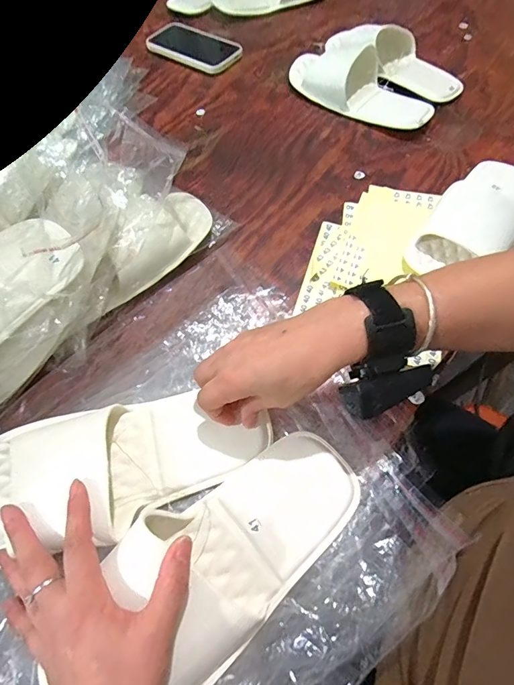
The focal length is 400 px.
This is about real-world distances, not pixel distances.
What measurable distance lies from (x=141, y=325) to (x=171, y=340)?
0.115ft

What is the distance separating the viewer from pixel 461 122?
583 millimetres

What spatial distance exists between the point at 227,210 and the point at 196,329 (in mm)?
184

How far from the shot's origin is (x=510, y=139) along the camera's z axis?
0.566 m

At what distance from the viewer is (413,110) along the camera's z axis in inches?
23.00

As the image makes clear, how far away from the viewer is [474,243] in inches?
18.23

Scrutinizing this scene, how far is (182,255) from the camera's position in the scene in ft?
1.509

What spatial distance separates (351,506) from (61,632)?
0.741 ft

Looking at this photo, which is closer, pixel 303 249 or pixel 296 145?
pixel 303 249

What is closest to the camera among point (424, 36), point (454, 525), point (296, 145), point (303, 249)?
point (454, 525)

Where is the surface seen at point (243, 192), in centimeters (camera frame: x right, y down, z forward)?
(-1.8, -19.8, 53.1)

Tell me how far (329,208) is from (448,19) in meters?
0.514

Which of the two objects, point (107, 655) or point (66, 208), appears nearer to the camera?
point (107, 655)

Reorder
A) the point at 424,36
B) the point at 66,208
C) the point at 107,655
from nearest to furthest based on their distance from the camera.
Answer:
the point at 107,655 → the point at 66,208 → the point at 424,36

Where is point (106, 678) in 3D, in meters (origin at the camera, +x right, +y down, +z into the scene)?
(-0.089, 0.199, 0.237)

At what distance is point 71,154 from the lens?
0.418 metres

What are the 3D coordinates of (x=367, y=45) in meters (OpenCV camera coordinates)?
(0.158, -0.425, 0.575)

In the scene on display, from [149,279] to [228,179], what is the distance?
0.649 feet

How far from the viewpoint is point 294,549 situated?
12.68 inches

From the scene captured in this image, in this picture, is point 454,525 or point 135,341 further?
point 135,341

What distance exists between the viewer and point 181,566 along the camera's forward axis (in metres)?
0.270

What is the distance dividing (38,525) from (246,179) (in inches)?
17.95

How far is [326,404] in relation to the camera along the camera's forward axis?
0.378 m
